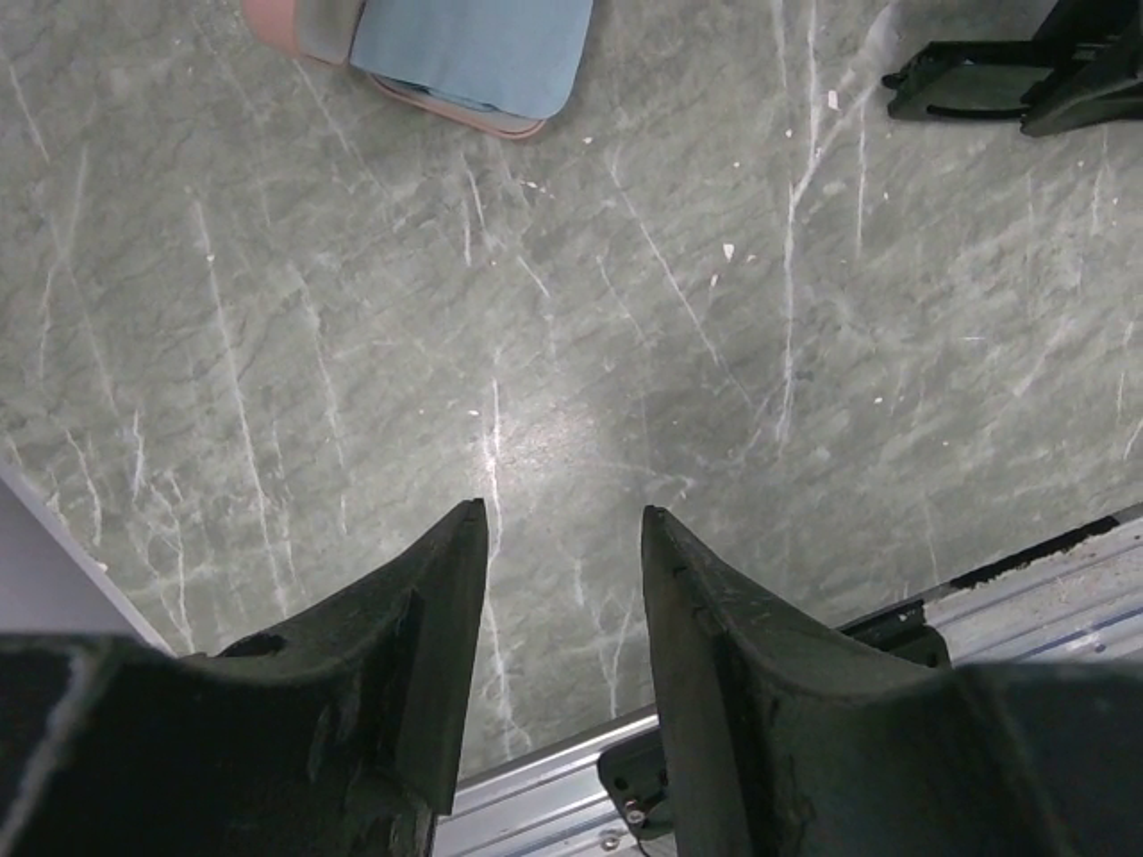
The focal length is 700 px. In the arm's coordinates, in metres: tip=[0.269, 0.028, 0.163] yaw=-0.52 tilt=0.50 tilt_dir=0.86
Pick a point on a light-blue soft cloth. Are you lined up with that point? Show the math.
Light-blue soft cloth: pixel (502, 54)
Spot straight below the gripper: (542, 340)
Gap right in the picture ≈ -0.012 m
Gap up in the picture ≈ 0.107 m
Picture right, in the arm's axes = (cos(yaw), sin(yaw)) = (cos(-0.52), sin(-0.52)) = (0.868, -0.497)
Picture up, in the arm's axes = (-sin(yaw), cos(yaw)) = (0.497, 0.868)
Move = gap right · picture right + gap up · picture up = -0.012 · (0.868, -0.497) + 0.107 · (0.497, 0.868) = (0.043, 0.099) m
New position = tip + move = (0.269, 0.028) + (0.043, 0.099) = (0.312, 0.127) m
Length of the move = √(0.043² + 0.099²) = 0.108 m
Lined up (within 0.02 m)? 0.108 ≥ 0.02, so no
